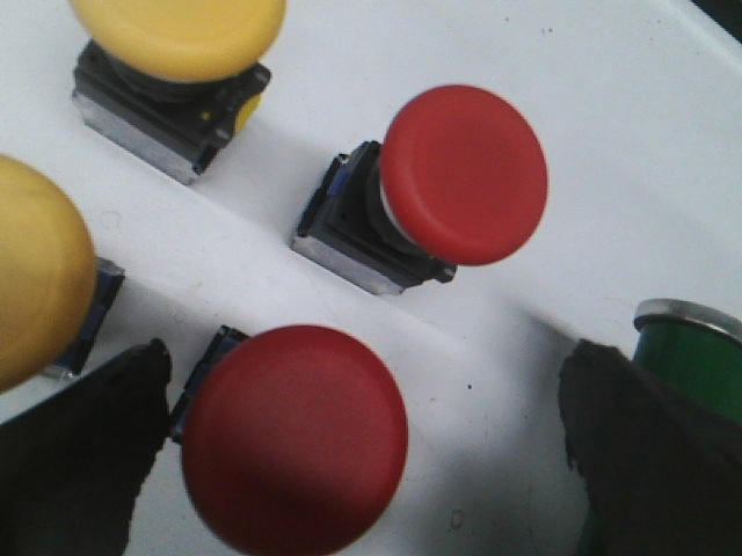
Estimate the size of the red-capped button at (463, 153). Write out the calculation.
Actual size ~ 3.8 cm
Edge pixels: (463, 86), (463, 263)
Size in the image = 263 - 86 = 177 px
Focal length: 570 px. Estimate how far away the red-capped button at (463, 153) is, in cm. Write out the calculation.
Distance = focal length * actual size / size in the image = 570 * 3.8 / 177 = 12.2 cm
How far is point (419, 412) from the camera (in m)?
0.19
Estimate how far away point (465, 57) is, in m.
0.21
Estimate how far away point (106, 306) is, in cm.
14.1
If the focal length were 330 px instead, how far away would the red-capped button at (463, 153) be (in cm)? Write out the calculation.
Distance = focal length * actual size / size in the image = 330 * 3.8 / 177 = 7.1 cm
